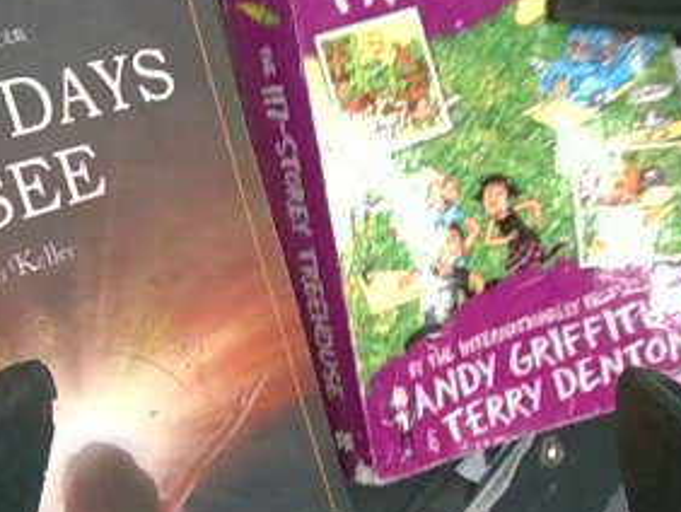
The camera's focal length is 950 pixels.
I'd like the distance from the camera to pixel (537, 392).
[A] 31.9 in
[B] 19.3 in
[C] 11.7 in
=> C
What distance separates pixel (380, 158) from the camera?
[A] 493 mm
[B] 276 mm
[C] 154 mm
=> B
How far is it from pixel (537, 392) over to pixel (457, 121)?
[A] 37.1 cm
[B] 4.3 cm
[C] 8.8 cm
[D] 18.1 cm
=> C
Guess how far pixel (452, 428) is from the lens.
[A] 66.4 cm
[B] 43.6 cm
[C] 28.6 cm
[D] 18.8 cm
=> C
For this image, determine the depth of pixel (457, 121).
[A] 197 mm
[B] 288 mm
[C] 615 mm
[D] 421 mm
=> B
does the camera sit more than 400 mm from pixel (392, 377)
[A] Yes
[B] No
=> B
